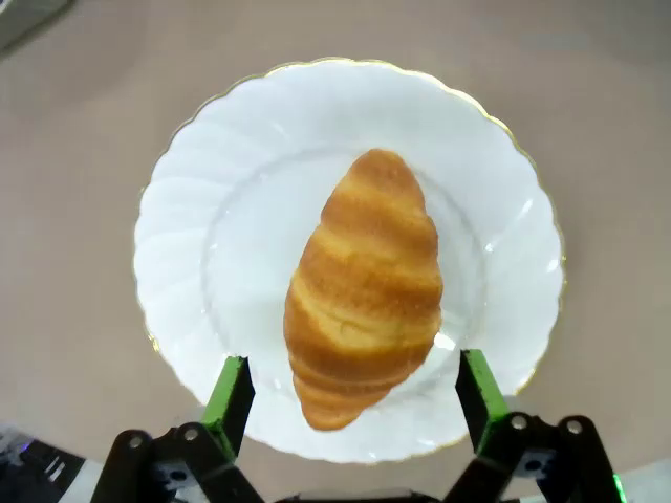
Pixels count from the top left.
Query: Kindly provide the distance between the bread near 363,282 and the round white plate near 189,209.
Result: roughly 95 millimetres
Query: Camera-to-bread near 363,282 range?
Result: roughly 142 millimetres
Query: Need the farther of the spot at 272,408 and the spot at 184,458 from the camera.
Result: the spot at 272,408
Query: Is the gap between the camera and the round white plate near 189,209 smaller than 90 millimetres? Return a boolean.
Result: false
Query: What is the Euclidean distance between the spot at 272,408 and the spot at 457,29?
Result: roughly 225 millimetres
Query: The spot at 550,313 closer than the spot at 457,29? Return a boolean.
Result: false
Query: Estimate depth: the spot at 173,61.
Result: roughly 161 millimetres
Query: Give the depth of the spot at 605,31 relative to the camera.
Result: roughly 127 millimetres
